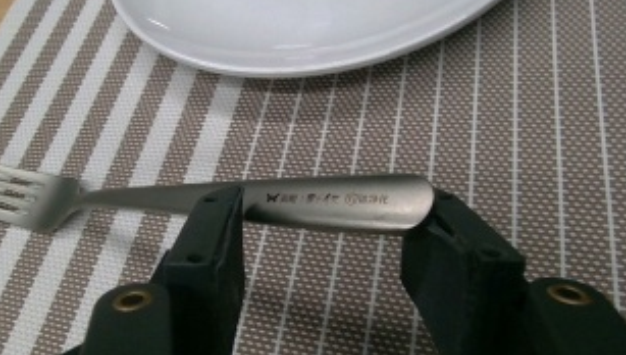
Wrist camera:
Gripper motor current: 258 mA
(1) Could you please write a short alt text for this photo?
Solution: A robotic gripper is positioned around the handle of a metal fork on a striped mat, with a white plate nearby.
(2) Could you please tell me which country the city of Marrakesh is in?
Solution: Morocco
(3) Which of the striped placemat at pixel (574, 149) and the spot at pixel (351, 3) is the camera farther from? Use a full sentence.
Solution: When the striped placemat at pixel (574, 149) and the spot at pixel (351, 3) are compared by camera distance, the farther is the spot at pixel (351, 3).
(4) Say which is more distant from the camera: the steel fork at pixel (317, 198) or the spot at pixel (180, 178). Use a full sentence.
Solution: In this photo, of the steel fork at pixel (317, 198) and the spot at pixel (180, 178), the more distant one is the spot at pixel (180, 178).
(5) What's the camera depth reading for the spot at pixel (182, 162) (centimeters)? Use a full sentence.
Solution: The spot at pixel (182, 162) sits 16.9 cm from the camera.
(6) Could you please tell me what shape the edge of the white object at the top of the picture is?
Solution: Its visible edge is a smooth, rounded curve.
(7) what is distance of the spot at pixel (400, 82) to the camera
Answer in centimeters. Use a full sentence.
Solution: The camera is separated from the spot at pixel (400, 82) by 17.0 cm.
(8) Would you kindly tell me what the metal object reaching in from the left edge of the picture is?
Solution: It is a fork.
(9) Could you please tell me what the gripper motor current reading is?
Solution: The gripper motor current is 258 mA.
